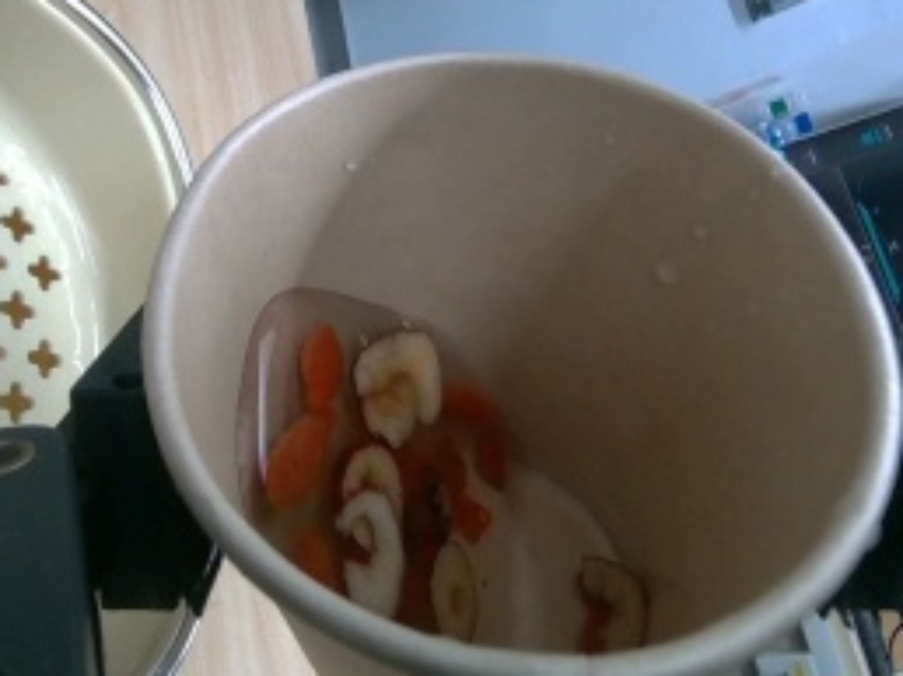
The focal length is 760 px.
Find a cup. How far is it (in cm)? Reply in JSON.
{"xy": [512, 194], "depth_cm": 10.7}
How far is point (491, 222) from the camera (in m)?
0.111
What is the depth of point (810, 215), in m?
0.081
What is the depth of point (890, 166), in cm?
162.7
